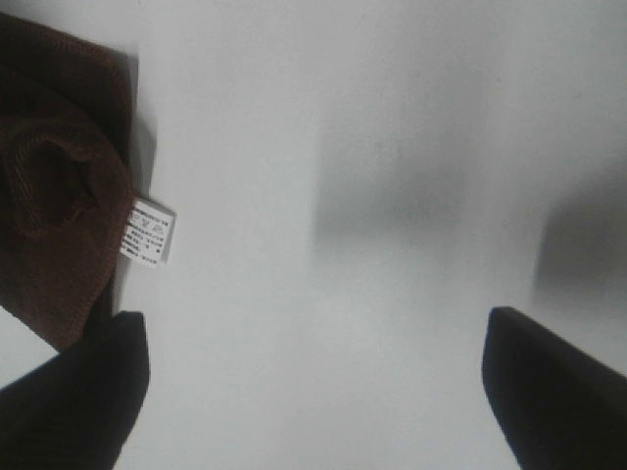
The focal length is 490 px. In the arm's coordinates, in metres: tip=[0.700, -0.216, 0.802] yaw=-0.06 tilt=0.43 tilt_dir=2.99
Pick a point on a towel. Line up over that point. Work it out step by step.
Towel: at (59, 196)
Going straight down, the gripper lands at: (382, 255)
Gap right in the image ≈ -0.142 m
Gap up in the image ≈ 0.007 m
Image right, in the arm's axes = (cos(yaw), sin(yaw)) = (cos(-0.06), sin(-0.06)) = (0.998, -0.060)
Image up, in the arm's axes = (-sin(yaw), cos(yaw)) = (0.060, 0.998)
Move = gap right · image right + gap up · image up = -0.142 · (0.998, -0.060) + 0.007 · (0.060, 0.998) = (-0.141, 0.016) m
New position = tip + move = (0.700, -0.216) + (-0.141, 0.016) = (0.559, -0.200) m
Length of the move = √((-0.141)² + 0.016²) = 0.142 m
Already lined up (within 0.02 m)? 0.142 ≥ 0.02, so no
